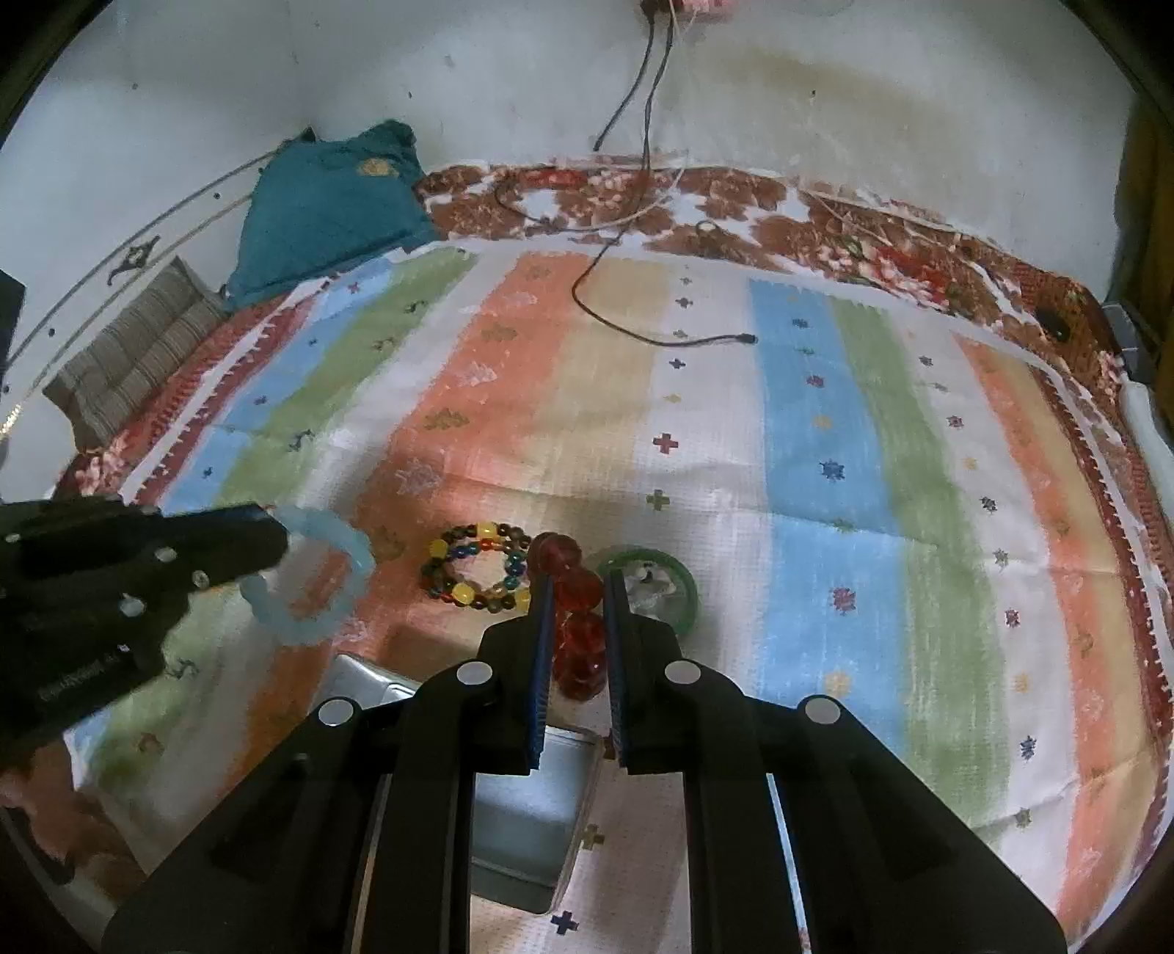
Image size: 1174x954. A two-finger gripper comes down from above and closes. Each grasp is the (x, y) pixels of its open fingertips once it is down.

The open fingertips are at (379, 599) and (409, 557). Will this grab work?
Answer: No

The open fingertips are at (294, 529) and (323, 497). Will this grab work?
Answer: No

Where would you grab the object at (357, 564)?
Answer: [[324, 564], [360, 520]]

